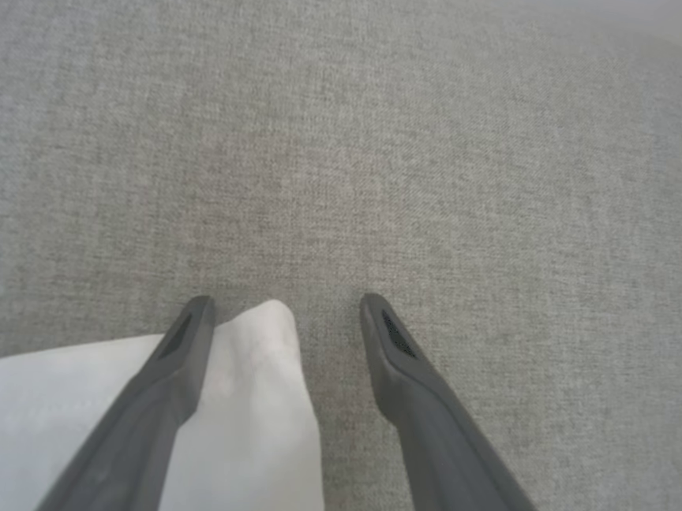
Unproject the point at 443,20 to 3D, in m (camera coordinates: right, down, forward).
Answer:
(0.034, -0.080, 0.144)

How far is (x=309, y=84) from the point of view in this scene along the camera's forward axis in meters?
0.121

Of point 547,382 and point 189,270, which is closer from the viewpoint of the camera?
point 189,270

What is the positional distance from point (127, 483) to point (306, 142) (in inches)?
3.73

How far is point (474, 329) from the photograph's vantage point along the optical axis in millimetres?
115

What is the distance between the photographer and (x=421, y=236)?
118mm

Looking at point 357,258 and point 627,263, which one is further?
point 627,263

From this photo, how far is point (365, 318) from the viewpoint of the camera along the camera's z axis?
10.1 centimetres

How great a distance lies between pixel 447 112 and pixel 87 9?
11.1cm

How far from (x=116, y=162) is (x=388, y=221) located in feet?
0.249

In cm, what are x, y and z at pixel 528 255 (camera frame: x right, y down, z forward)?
(5.8, 0.0, 12.7)

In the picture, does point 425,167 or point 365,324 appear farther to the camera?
point 425,167

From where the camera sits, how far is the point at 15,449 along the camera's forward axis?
0.075 m

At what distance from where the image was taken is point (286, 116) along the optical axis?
0.380 ft

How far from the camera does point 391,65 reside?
132 mm

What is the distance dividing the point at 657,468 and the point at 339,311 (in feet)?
0.384

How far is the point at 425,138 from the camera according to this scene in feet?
0.418

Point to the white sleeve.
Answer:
(260, 352)
